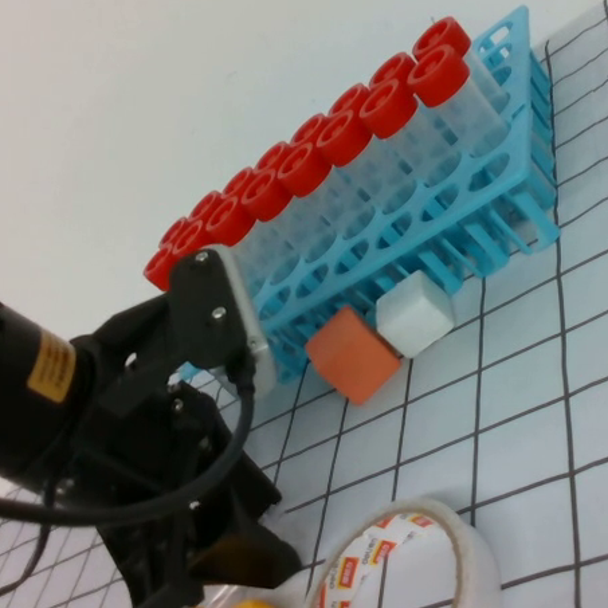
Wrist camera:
To pick up the orange block at (350, 356), how wide is it across? Round it. Use a full sentence.
The estimated width of the orange block at (350, 356) is 0.05 m.
How wide is the cap at (440, 73), for grasping purposes? Round it. Use a full sentence.
To grasp the cap at (440, 73), the gripper must open about 0.03 m.
0.02 m: is the white block at (414, 314) wider than that? (Y/N)
Y
